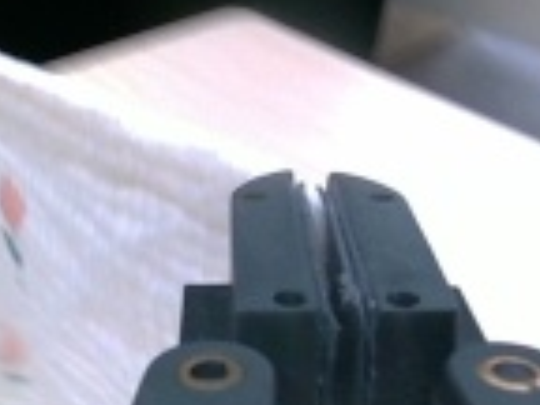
The distance from the camera to the spot at pixel (x=511, y=69) is 212.7 cm.
From where the picture was taken, the spot at pixel (x=489, y=279) is about 47.6 cm away.
In this image, the depth of the spot at pixel (x=301, y=298) is roughly 8.0 cm.
